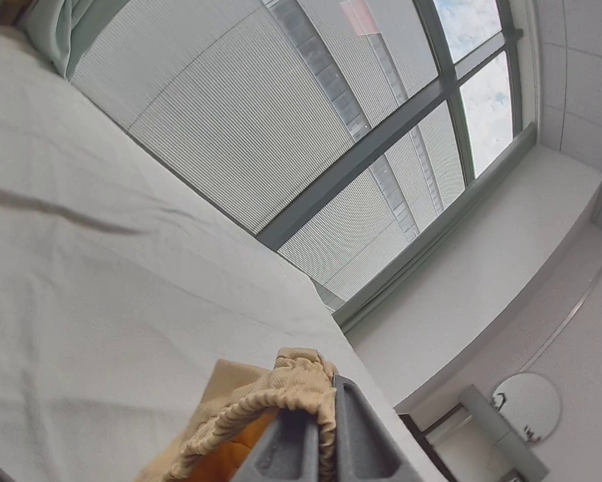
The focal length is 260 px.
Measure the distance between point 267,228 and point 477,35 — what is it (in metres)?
2.077

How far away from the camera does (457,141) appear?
1.703 meters

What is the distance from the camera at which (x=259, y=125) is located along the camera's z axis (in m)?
1.178

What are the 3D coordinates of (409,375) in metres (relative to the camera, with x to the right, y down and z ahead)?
(0.780, 0.988, 1.657)

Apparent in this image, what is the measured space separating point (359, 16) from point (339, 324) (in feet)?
6.740

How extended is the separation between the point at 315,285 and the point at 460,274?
3.779 ft

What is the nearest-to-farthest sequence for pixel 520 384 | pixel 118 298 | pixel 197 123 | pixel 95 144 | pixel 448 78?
1. pixel 118 298
2. pixel 95 144
3. pixel 197 123
4. pixel 448 78
5. pixel 520 384

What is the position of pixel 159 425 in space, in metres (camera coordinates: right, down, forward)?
(-0.186, 0.234, 0.266)

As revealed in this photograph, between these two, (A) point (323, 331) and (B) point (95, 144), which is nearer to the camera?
(B) point (95, 144)

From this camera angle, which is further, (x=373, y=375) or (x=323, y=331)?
(x=373, y=375)

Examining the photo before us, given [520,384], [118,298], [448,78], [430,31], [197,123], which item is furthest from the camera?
[520,384]

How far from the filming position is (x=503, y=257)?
168.0cm

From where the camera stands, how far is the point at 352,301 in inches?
79.27

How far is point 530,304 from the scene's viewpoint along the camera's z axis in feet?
6.166

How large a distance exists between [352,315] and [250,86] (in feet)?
5.692

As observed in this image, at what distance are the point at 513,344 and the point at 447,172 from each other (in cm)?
171.8

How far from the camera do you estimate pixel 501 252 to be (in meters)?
1.707

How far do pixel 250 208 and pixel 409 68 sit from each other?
127.5cm

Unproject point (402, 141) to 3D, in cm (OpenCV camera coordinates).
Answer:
(62.7, -62.7, 148.1)

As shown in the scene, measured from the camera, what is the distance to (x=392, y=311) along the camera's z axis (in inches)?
77.73

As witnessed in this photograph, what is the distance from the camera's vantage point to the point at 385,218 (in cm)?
179.3

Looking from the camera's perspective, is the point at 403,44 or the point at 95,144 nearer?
the point at 95,144

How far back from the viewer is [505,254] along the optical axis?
5.523 ft
